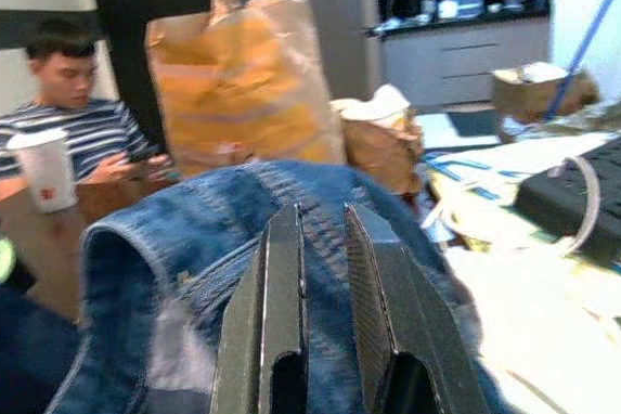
After flipping this image so left swaps with right, is the white paper cup on the right or left? Answer: right
If the robot was trying to centre the white paper cup, did its aim overshoot to the right? Answer: yes
